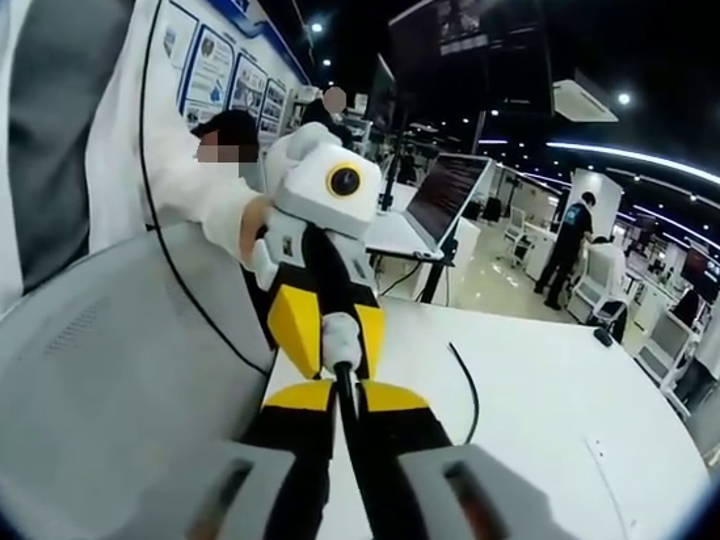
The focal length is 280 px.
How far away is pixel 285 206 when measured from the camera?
0.193 metres

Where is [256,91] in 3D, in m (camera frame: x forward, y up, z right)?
(2.490, 2.019, -1.162)

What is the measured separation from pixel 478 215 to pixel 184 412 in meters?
5.875

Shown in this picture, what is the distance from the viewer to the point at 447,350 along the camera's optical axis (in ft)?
1.750

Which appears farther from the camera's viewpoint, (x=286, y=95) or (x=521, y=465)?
(x=286, y=95)

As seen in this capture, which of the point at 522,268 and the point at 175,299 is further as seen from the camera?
the point at 522,268

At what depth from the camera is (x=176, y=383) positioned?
0.221 meters

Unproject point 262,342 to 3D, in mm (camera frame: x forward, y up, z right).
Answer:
(396, -113, -148)

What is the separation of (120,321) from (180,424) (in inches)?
4.88

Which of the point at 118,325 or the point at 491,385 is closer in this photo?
the point at 118,325

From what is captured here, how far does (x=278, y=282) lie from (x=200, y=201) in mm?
190

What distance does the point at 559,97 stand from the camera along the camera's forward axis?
2.064m

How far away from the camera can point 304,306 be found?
13.5 centimetres

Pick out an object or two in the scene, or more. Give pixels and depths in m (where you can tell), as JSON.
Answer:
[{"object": "black cable", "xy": [349, 421]}, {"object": "gland", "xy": [340, 337], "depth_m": 0.129}]

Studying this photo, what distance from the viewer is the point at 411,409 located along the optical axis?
0.287 feet

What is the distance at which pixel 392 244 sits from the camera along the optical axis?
61.9 centimetres

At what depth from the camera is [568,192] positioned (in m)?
4.367

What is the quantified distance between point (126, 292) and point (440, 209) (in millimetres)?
640
